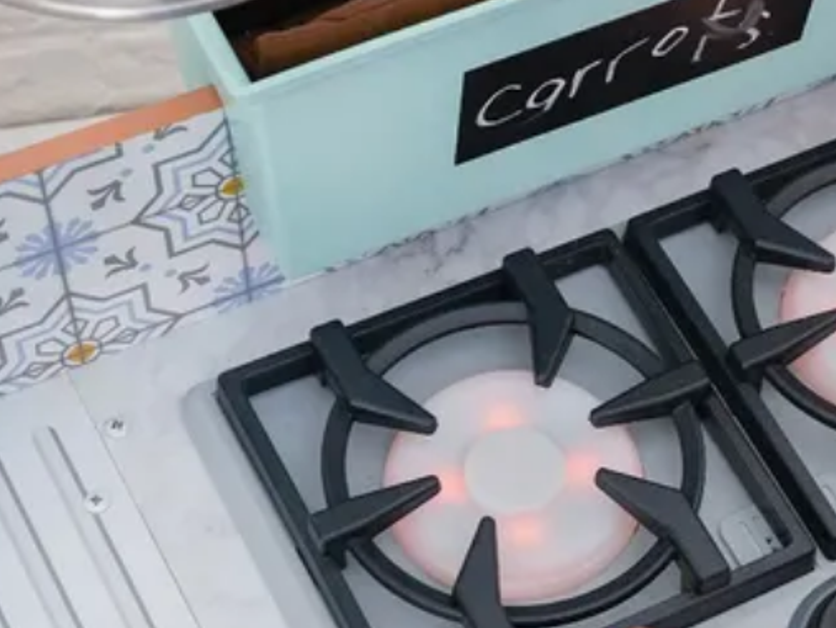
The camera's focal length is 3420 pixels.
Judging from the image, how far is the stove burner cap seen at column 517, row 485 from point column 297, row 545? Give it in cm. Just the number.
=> 6.5
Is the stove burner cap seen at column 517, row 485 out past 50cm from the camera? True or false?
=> True.
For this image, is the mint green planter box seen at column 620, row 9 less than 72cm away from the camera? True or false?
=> False.
